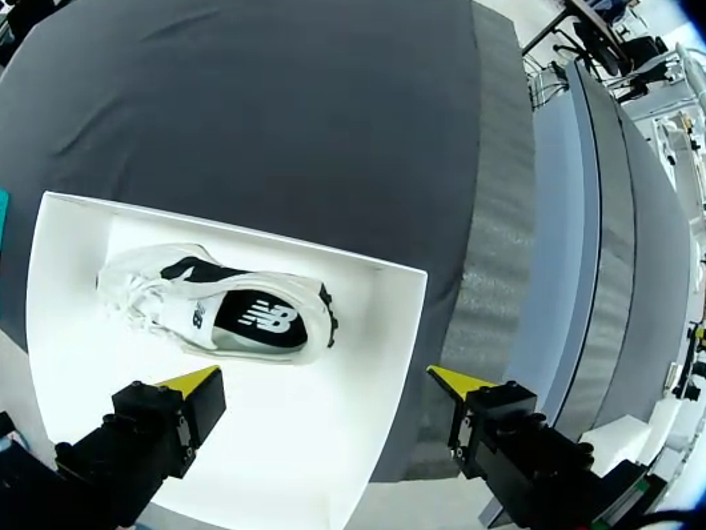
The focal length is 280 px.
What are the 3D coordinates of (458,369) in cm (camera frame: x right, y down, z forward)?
(15.4, 14.8, 36.3)

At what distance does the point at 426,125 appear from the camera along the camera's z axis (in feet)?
1.159

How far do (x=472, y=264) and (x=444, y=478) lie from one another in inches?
14.45

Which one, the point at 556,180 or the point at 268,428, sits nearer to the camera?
the point at 268,428

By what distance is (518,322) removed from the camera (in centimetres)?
38.2

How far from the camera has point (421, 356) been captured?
0.352 metres

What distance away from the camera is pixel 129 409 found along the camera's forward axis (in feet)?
0.177

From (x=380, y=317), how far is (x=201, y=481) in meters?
0.381

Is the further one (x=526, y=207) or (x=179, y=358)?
(x=526, y=207)

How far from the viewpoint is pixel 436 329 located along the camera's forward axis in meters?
0.355

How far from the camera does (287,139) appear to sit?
12.68 inches

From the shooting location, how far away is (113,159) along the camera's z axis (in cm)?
27.9

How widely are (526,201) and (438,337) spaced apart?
0.853 feet

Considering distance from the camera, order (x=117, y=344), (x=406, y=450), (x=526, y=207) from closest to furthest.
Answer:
(x=117, y=344)
(x=406, y=450)
(x=526, y=207)

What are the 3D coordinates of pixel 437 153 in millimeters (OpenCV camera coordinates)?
(119, -152, 355)

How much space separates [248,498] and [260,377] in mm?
231

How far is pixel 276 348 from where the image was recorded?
10.55 inches

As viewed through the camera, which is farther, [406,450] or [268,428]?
[406,450]

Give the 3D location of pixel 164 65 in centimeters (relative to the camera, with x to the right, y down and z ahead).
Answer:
(-29.1, -32.3, 28.8)

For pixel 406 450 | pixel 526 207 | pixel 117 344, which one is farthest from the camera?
pixel 526 207

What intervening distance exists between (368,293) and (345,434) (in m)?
0.177

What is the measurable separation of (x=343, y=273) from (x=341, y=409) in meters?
0.175

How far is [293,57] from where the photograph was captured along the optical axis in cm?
32.3
